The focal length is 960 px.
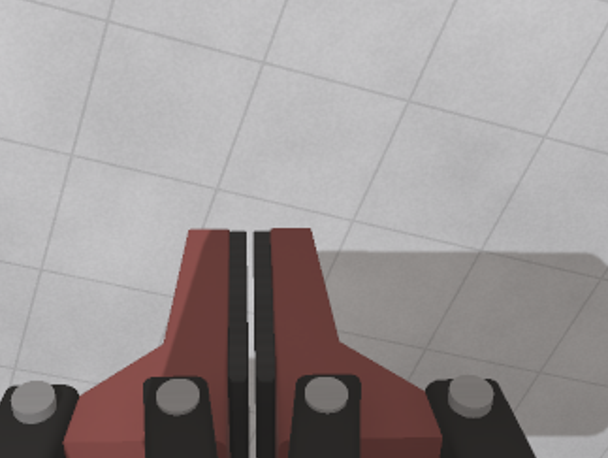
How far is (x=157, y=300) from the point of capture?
21.2cm

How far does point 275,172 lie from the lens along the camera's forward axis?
0.20m

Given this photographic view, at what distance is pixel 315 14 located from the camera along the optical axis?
0.17m

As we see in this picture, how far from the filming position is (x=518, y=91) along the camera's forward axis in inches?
7.45

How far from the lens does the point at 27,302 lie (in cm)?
20.8

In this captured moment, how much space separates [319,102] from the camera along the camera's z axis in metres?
0.19

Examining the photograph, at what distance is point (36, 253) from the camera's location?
200 millimetres

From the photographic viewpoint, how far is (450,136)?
0.637ft

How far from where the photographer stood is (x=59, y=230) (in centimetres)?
19.8
